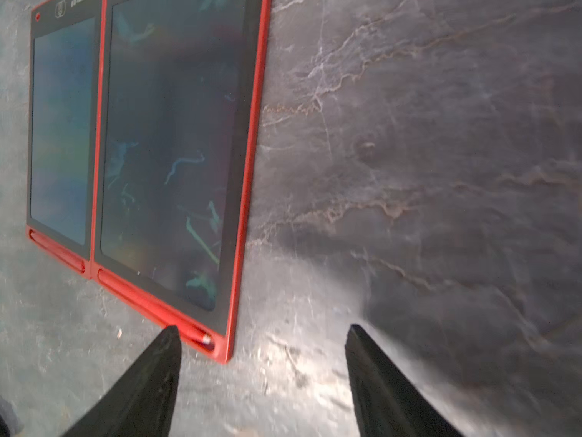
- forward reach from the jaw tips to the tablet located at (187, 27): 11 centimeters.
- jaw alignment to the tablet located at (187, 27): 5 centimeters to the left and 10 centimeters up.
